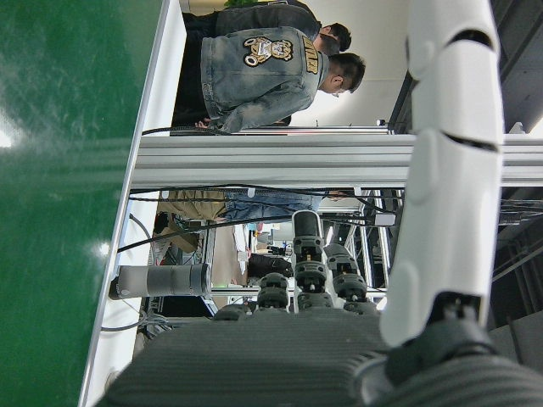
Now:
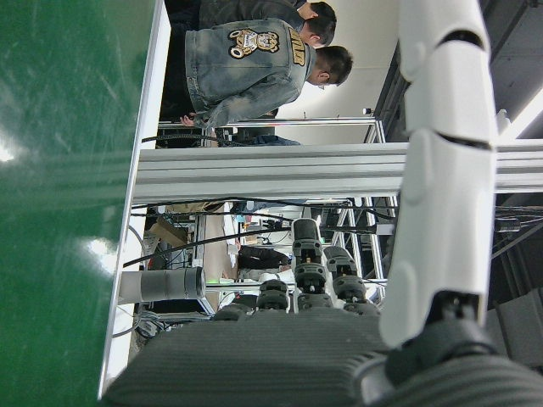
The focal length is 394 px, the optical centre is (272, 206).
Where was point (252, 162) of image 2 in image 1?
[255, 150]
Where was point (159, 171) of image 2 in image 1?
[162, 157]
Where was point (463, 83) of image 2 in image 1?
moved
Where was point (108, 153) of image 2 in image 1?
[105, 119]
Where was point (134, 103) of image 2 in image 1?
[136, 79]
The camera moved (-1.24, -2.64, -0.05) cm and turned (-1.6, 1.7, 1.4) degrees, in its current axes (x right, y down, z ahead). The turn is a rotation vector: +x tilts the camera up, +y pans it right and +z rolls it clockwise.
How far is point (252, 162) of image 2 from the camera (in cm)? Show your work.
In image 1: (255, 150)
Lens distortion: small
Without the rotation = (255, 150) rotated by (1.6, -1.7, -1.4) degrees = (242, 139)
Shift in y = 139 - 162 = -23 px
Pixels from centre = 139 - 206 = -67 px
Depth = (focal length * move down - pixels from centre * move ahead) / shift = (394 * (-2.64) - (-67) * (-0.05)) / (-23) = (-1040.16 - 3.35) / (-23) = -1043.51 / (-23) = 45.4 cm
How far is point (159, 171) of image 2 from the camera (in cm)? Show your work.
In image 1: (162, 157)
Lens distortion: small
Without the rotation = (162, 157) rotated by (1.6, -1.7, -1.4) degrees = (148, 148)
Shift in y = 148 - 171 = -23 px
Pixels from centre = 148 - 206 = -58 px
Depth = (focal length * move down - pixels from centre * move ahead) / shift = (394 * (-2.64) - (-58) * (-0.05)) / (-23) = (-1040.16 - 2.9) / (-23) = -1043.06 / (-23) = 45.4 cm
